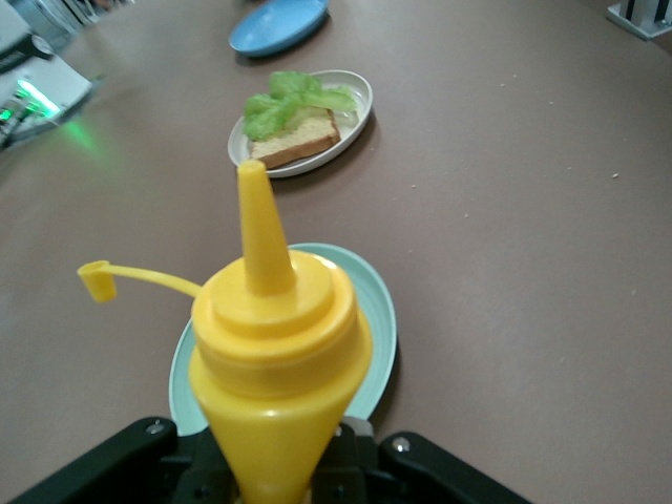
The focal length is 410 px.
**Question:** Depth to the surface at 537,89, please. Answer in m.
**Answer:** 0.435

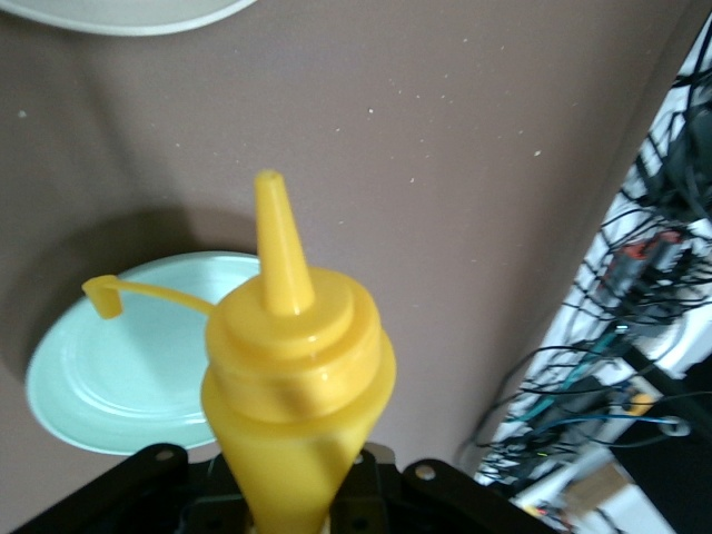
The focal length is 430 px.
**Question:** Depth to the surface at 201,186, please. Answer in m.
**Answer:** 0.249

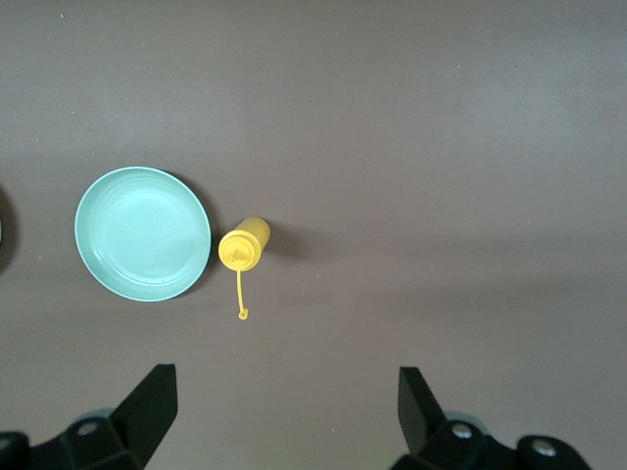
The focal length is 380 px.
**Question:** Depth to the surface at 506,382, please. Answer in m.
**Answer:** 0.604

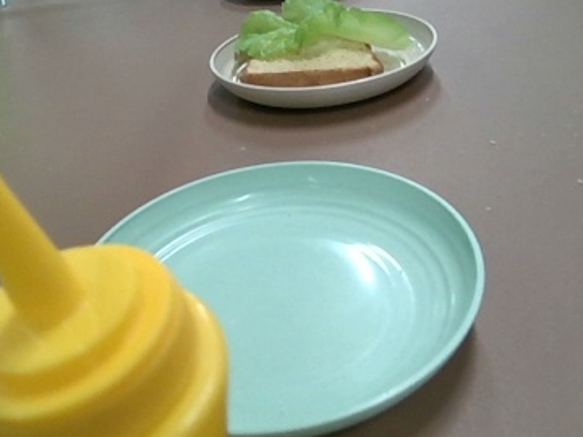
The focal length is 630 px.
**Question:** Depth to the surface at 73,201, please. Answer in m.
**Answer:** 0.435

